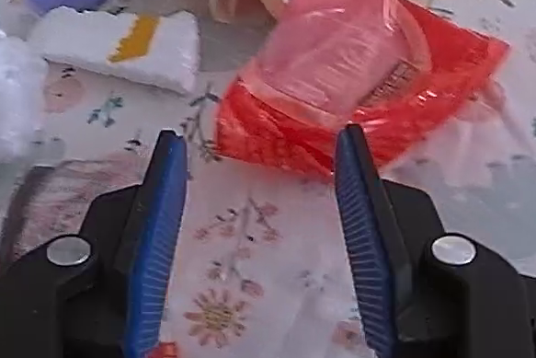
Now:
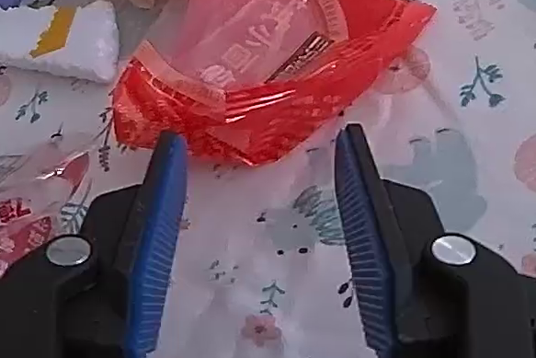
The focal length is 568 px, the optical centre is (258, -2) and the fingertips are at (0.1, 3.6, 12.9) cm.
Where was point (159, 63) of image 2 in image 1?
[256, 79]
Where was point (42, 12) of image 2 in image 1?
[121, 18]
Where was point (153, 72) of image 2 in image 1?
[249, 87]
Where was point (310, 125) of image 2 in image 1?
[399, 147]
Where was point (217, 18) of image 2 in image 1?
[308, 40]
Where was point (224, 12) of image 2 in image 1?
[316, 35]
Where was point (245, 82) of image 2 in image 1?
[337, 103]
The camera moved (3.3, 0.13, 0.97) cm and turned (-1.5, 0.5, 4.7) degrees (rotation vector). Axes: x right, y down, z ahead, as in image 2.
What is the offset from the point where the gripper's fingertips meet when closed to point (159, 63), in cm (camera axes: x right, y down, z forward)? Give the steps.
Same point in image 1: (256, 79)
Lens distortion: small
Without the rotation = (256, 79) rotated by (1.5, -0.5, -4.7) degrees = (257, 64)
Disparity in x = 257 - 159 = 98 px
Pixels from centre = 257 - 258 = -1 px
Depth = (focal length × move right - pixels from centre × move ahead) / disparity = (568 × 3.3 - (-1) × 0.97) / 98 = (1874.4 - (-0.97)) / 98 = 1875.37 / 98 = 19.1 cm
Right of the camera = (x - centre x) × depth / focal length = (159 - 258) × 19.1 / 568 = -3.3 cm
Down from the camera = (y - centre y) × depth / focal length = (63 - (-2)) × 19.1 / 568 = 2.2 cm
Offset = (right, down, depth) - fingertips = (-3.3, 2.2, 19.1) - (0.1, 3.6, 12.9) = (-3.4, -1.4, 6.2) cm
Would the fingertips close on that exact spot? no
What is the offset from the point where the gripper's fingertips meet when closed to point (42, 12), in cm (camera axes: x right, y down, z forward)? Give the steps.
Same point in image 1: (121, 18)
Lens distortion: too large to triangulate
Depth by eye ≈ 23.8 cm
Right of the camera ≈ -9.5 cm
Down from the camera ≈ 0.6 cm
Offset = (right, down, depth) - fingertips = (-9.5, 0.6, 23.8) - (0.1, 3.6, 12.9) = (-9.6, -3.0, 10.9) cm
Would the fingertips close on that exact spot? no
